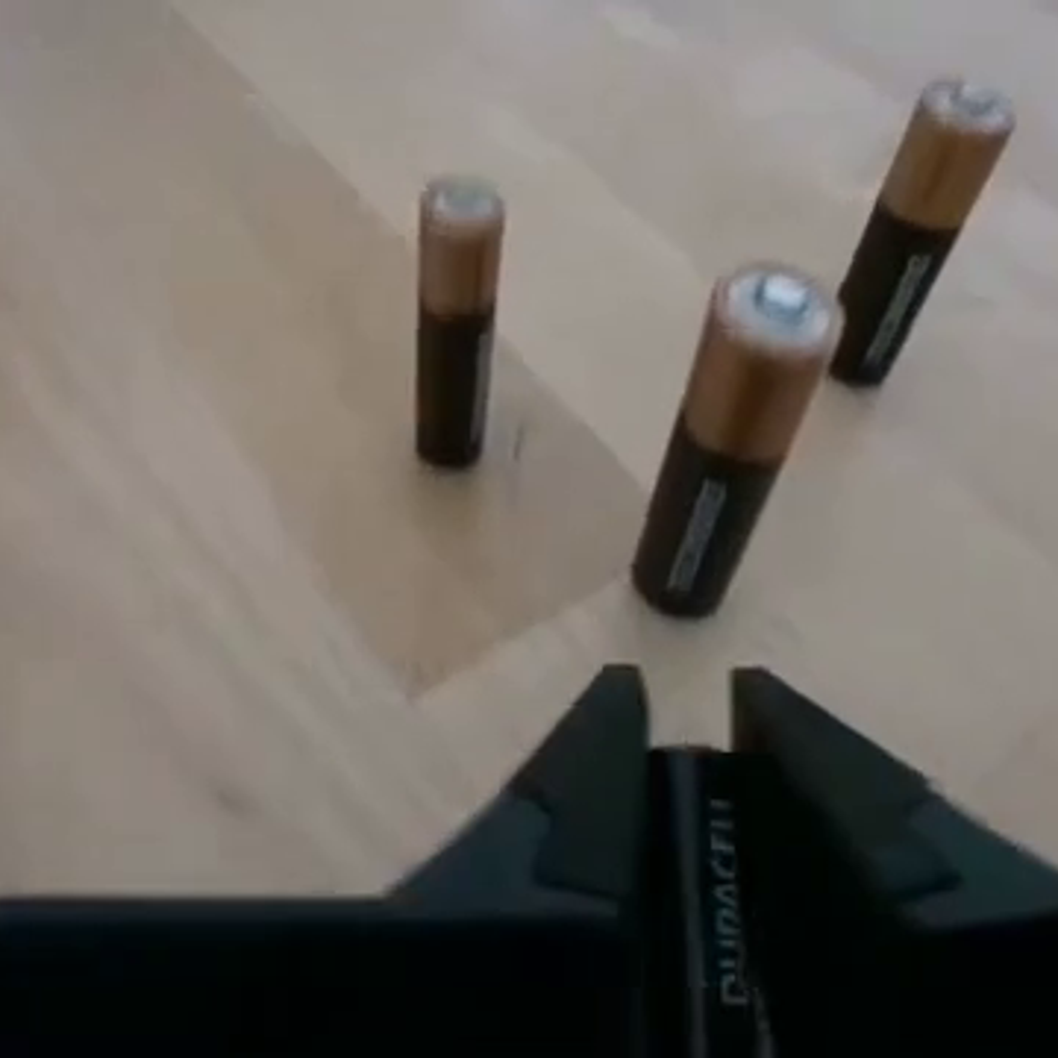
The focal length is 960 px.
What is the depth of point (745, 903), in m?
0.089
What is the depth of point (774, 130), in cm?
21.3
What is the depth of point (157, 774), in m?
0.105
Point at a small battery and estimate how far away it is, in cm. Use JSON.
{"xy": [956, 136], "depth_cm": 12.9}
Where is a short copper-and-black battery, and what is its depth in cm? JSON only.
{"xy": [774, 321], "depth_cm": 9.4}
